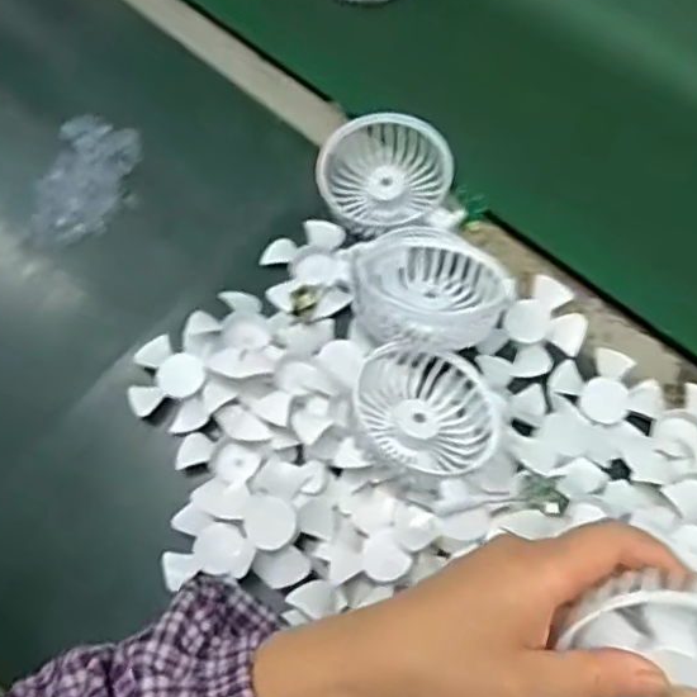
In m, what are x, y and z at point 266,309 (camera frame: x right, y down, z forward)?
(-0.055, -0.025, 0.520)

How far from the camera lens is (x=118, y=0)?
641 mm

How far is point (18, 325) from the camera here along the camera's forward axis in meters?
0.549

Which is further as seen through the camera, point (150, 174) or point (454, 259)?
point (150, 174)

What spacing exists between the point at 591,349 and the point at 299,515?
0.712 ft

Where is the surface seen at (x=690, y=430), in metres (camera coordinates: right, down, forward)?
(0.210, 0.050, 0.436)

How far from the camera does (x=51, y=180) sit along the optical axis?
580 millimetres

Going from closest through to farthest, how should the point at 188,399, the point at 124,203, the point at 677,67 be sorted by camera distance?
the point at 188,399, the point at 124,203, the point at 677,67

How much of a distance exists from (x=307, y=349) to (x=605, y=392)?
195 mm

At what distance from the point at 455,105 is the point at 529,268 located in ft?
1.381

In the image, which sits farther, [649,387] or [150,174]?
[150,174]

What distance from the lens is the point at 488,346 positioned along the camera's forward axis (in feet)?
1.595

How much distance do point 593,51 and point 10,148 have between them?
1.960ft

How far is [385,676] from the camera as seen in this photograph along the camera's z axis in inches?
10.22

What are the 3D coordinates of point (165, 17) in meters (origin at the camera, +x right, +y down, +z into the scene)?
(-0.145, -0.264, 0.643)

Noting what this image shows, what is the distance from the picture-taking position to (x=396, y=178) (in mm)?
538

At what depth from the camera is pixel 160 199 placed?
57.0cm

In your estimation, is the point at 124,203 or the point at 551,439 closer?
the point at 551,439

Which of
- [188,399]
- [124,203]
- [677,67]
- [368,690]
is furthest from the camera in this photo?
[677,67]

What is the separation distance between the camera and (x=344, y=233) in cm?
54.1

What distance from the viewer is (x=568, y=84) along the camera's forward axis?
0.852 metres

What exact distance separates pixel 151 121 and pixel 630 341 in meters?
0.386

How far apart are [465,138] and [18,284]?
54.2 cm
